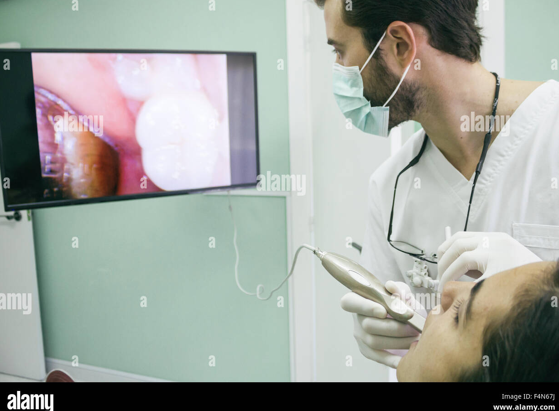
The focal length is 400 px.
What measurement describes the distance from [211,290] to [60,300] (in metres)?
1.13

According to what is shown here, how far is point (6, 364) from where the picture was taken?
2709 millimetres

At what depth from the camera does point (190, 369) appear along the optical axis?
7.26 ft

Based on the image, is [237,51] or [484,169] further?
[237,51]

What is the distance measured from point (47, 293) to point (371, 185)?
2355 millimetres

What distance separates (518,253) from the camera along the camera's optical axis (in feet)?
2.16

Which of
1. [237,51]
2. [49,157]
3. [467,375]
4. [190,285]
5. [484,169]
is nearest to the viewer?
[467,375]

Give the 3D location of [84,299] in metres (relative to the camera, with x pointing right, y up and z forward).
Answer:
(-1.20, -0.58, 2.46)

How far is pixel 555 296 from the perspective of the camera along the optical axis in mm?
378

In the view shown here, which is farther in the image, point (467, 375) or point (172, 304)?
point (172, 304)

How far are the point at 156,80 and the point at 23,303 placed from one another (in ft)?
6.03

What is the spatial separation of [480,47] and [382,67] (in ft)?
0.86

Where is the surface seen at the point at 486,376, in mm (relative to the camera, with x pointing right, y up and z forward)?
(207, -171, 397)

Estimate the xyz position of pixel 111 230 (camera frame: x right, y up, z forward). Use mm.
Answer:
(-975, -143, 2319)

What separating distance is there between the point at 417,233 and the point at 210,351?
5.01 ft

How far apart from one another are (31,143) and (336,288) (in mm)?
1339

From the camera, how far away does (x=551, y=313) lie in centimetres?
37

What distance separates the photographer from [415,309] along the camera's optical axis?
810 mm

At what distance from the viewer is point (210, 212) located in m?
2.08

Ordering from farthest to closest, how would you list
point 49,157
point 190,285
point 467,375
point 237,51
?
point 190,285
point 237,51
point 49,157
point 467,375

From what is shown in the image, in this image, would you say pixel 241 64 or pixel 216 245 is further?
pixel 216 245

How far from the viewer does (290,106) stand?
6.06 ft
